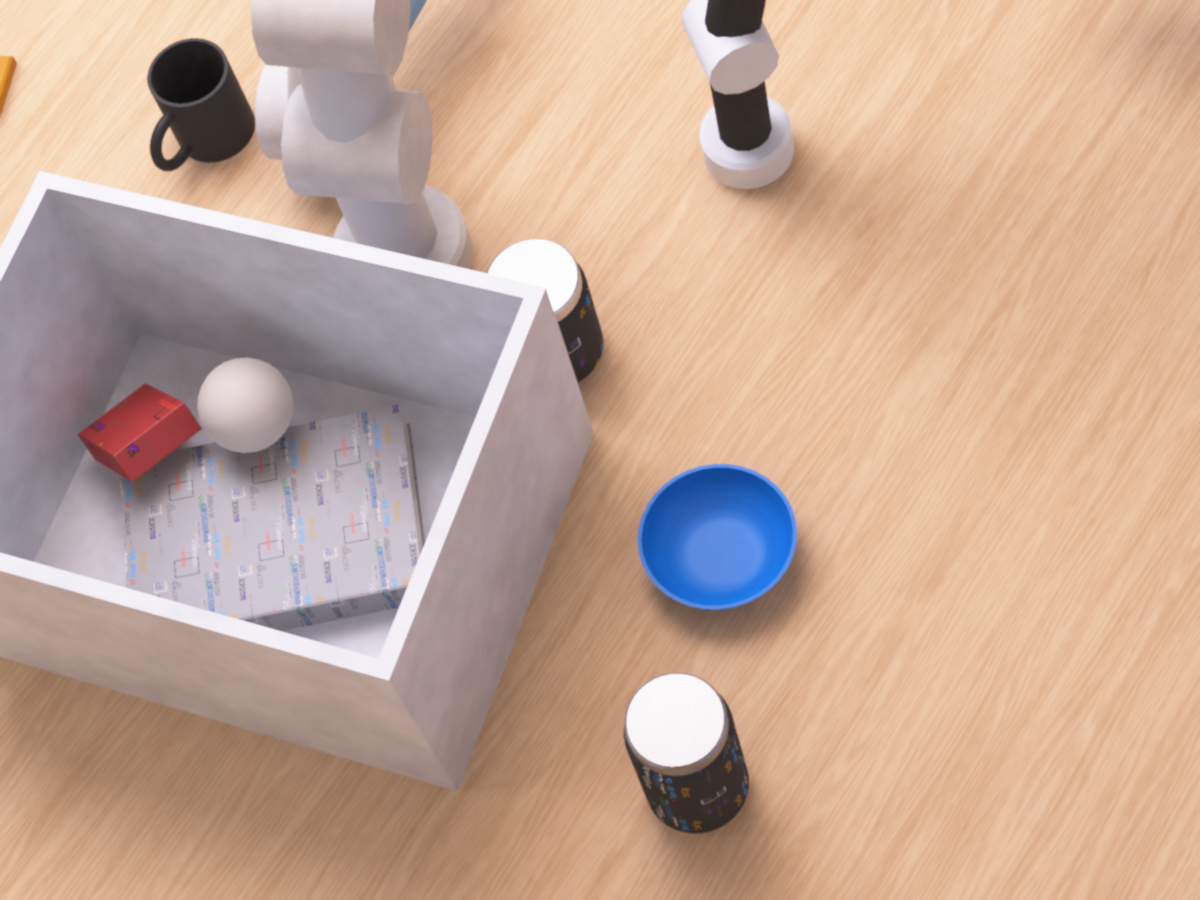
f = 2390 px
Q1. Can you estimate how wide the jar at pixel (686, 753) actually is?
A) 0.14 m
B) 0.07 m
C) 0.55 m
D) 0.28 m
A1. B) 0.07 m

Q2. Width across the ball at pixel (245, 405), please.
A) 0.11 m
B) 0.05 m
C) 0.07 m
A2. C) 0.07 m

Q3. What's the range from the camera to the mug at pixel (192, 119)?
A) 1.16 m
B) 1.95 m
A3. B) 1.95 m

Q4. What's the depth to the jar at pixel (686, 753)?
A) 2.52 m
B) 1.56 m
C) 4.06 m
D) 6.55 m
A4. B) 1.56 m

Q5. Work out how far the book at pixel (281, 524) is from the camera's viewpoint.
A) 1.14 m
B) 1.80 m
C) 2.83 m
D) 4.44 m
A5. B) 1.80 m

